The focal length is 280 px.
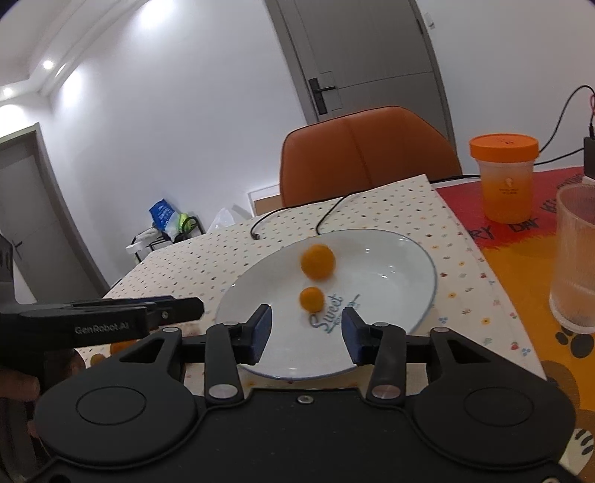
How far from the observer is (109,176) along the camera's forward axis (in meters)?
1.94

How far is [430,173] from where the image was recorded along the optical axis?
0.66m

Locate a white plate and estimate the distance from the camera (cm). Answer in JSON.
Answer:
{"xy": [390, 268], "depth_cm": 27.5}

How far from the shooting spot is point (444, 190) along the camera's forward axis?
453 millimetres

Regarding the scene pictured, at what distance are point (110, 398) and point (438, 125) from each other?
1.85 m

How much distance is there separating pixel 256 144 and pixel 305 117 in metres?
0.37

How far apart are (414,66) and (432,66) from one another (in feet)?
0.38

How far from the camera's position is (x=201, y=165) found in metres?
1.82

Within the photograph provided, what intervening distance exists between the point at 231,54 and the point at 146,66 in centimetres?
69.9

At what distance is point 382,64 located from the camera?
135.4cm

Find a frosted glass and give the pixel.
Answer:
[574, 260]

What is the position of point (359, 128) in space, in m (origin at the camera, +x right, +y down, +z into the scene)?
(0.142, -0.310, 0.685)

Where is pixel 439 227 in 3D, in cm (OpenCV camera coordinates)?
(17.8, -2.4, 33.9)

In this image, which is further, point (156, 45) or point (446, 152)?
point (156, 45)

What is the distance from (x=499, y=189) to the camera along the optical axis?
28.6 cm

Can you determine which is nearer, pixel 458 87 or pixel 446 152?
pixel 446 152

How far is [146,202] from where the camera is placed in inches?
79.52

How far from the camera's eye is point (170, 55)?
56.66 inches

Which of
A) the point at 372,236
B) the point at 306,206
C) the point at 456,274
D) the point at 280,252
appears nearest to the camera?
the point at 456,274

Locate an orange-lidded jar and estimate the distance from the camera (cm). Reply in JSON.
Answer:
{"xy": [505, 178], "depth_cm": 27.2}
